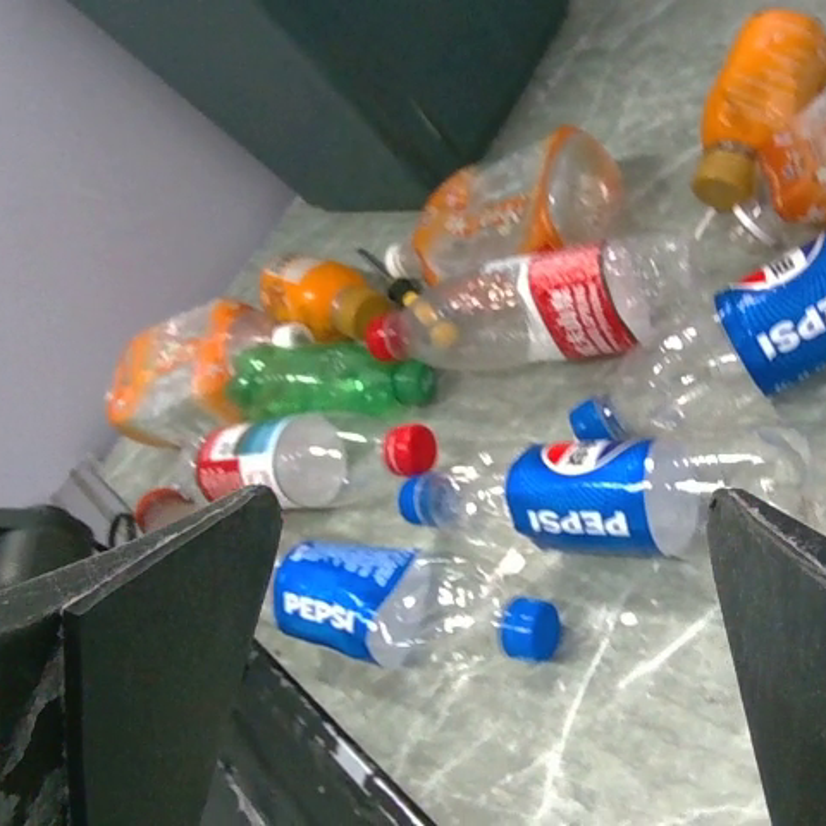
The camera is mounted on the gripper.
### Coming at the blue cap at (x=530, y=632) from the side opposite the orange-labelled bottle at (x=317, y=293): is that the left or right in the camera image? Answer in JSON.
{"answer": "right"}

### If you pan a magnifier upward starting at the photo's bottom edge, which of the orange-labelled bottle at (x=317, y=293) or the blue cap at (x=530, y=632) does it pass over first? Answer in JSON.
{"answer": "the blue cap"}

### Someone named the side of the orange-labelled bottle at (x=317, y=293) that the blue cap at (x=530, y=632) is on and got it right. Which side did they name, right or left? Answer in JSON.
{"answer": "right"}

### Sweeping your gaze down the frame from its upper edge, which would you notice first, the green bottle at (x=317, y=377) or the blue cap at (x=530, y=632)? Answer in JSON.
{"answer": "the green bottle"}

